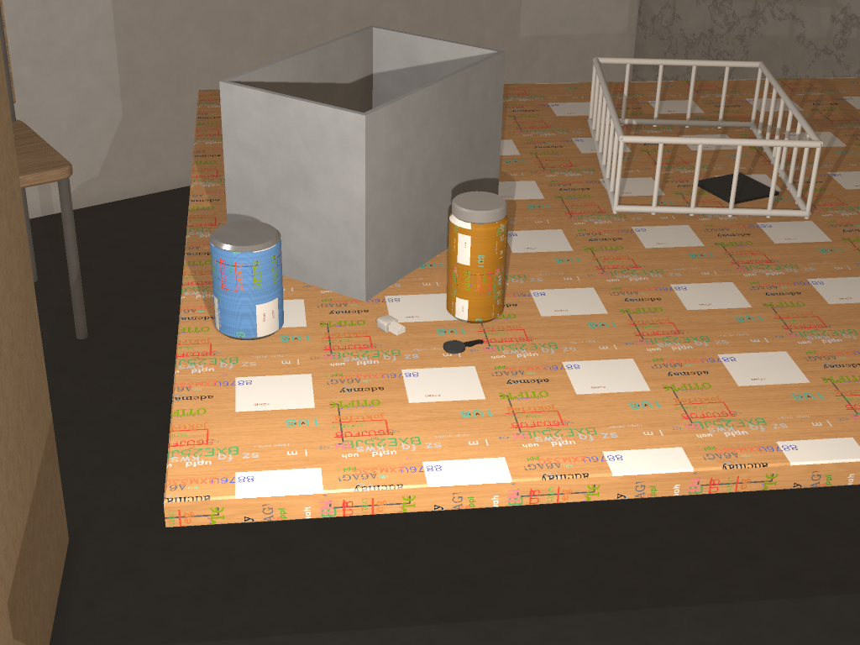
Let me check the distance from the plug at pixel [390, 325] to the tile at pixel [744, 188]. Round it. ~64 centimeters.
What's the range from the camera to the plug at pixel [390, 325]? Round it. ~138 centimeters.
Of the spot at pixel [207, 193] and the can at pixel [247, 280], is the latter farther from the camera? Nope.
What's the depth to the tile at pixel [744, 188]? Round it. ~177 centimeters.
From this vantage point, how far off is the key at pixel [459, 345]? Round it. ~135 centimeters.
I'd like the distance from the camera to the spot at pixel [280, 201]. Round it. ~146 centimeters.
